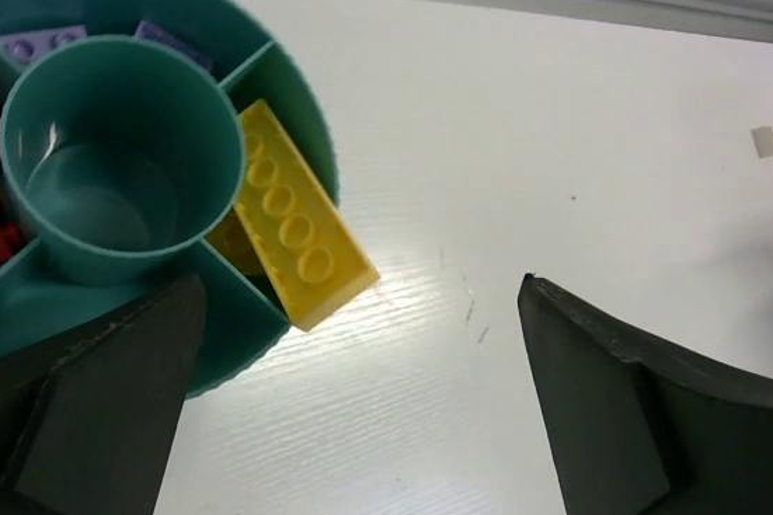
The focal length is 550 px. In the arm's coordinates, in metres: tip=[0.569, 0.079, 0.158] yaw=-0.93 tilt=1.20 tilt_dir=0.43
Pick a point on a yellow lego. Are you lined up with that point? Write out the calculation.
Yellow lego: pixel (314, 263)
Where the gripper would land if it went straight down: (301, 308)
Offset right in the image ≈ 0.003 m
Offset up in the image ≈ 0.016 m
Image right, in the arm's axes = (cos(yaw), sin(yaw)) = (cos(-0.93), sin(-0.93)) = (0.598, -0.802)
Image up, in the arm's axes = (-sin(yaw), cos(yaw)) = (0.802, 0.598)
Move = offset right × image right + offset up × image up = 0.003 × (0.598, -0.802) + 0.016 × (0.802, 0.598) = (0.015, 0.007) m
Goal = tip + move = (0.569, 0.079) + (0.015, 0.007) = (0.584, 0.086) m
Distance to move = √(0.015² + 0.007²) = 0.017 m
Lined up (within 0.02 m)? 0.017 < 0.02, so yes
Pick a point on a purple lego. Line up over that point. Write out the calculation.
Purple lego: pixel (149, 25)
Where the gripper would land if it went straight down: (301, 308)
Offset right in the image ≈ -0.057 m
Offset up in the image ≈ 0.110 m
Image right, in the arm's axes = (cos(yaw), sin(yaw)) = (cos(-0.93), sin(-0.93)) = (0.598, -0.802)
Image up, in the arm's axes = (-sin(yaw), cos(yaw)) = (0.802, 0.598)
Move = offset right × image right + offset up × image up = -0.057 × (0.598, -0.802) + 0.110 × (0.802, 0.598) = (0.054, 0.111) m
Goal = tip + move = (0.569, 0.079) + (0.054, 0.111) = (0.623, 0.190) m
Distance to move = √(0.054² + 0.111²) = 0.123 m
Lined up to begin with (within 0.02 m)? 0.123 ≥ 0.02, so no
